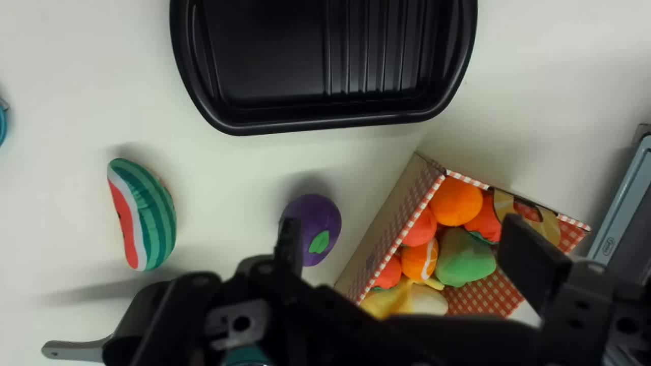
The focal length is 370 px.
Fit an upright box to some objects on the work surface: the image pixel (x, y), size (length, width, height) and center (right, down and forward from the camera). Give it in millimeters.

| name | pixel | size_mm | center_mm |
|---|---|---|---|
| watermelon slice toy | [145, 209] | [112, 53, 54] | [-183, 30, 387] |

